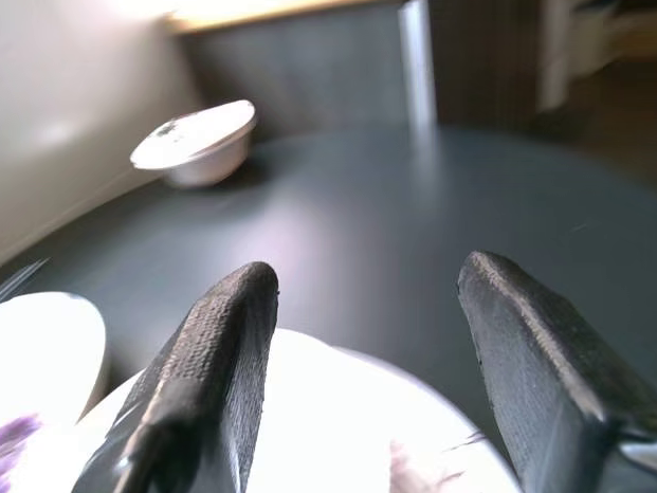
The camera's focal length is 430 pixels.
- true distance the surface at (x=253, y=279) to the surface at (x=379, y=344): 170 millimetres
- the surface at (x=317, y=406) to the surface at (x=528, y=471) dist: 123 millimetres
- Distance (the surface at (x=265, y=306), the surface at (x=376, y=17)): 435 millimetres
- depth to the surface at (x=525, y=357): 70 millimetres
